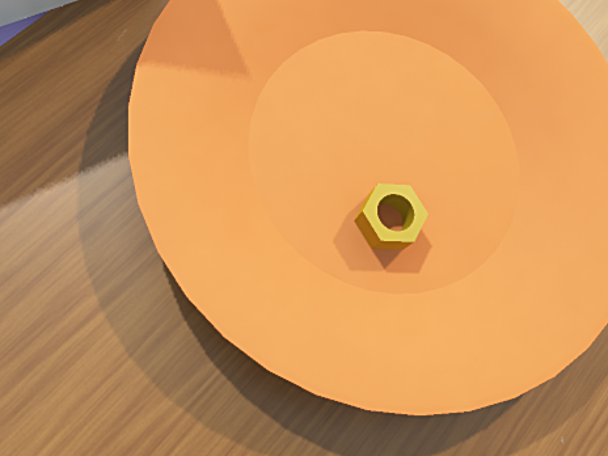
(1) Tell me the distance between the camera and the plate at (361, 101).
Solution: 0.219 m
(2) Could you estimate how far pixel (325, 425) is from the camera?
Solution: 0.187 m
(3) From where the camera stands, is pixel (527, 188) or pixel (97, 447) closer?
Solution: Pixel (97, 447)
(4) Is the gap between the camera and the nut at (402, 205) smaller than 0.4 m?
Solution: Yep
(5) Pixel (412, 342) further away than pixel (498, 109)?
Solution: Nope
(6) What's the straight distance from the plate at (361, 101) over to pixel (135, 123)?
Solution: 0.081 m
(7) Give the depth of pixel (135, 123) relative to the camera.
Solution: 0.182 m
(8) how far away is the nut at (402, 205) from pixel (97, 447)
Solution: 0.120 m
